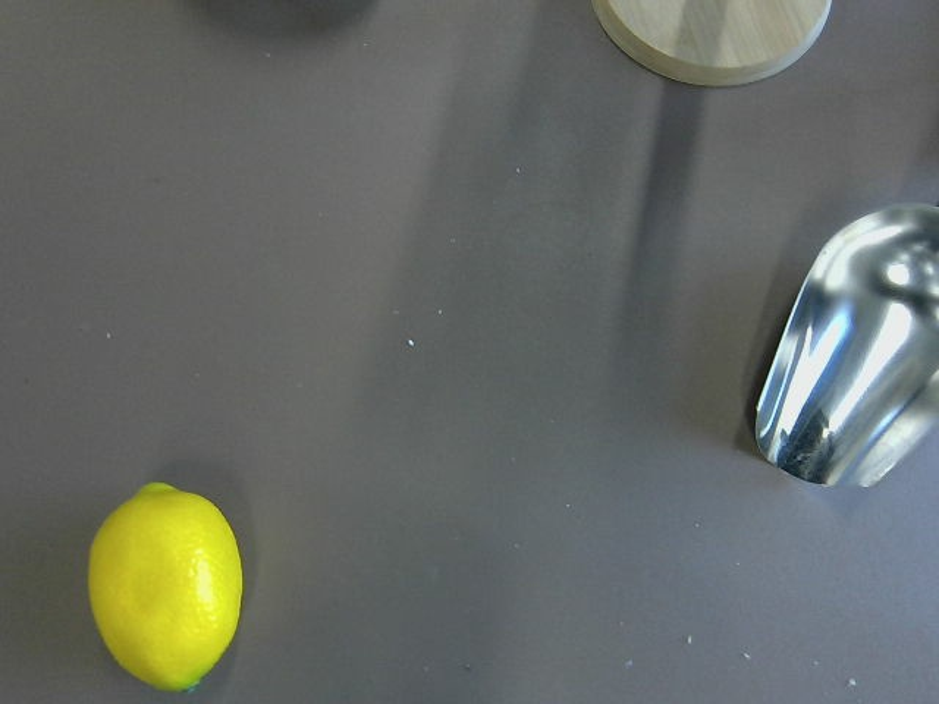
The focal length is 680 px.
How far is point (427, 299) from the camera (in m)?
0.378
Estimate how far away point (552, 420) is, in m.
0.363
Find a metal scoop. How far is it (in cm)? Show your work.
Location: (848, 399)
Opposite edges: (847, 226), (847, 484)
Apparent size = 484 - 226 = 258 px
Physical size ~ 13.4 cm
Depth = focal length * physical size / apparent size = 680 * 13.4 / 258 = 35.3 cm
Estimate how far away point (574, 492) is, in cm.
35.4
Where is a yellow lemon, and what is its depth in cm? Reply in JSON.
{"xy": [165, 565], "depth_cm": 29.4}
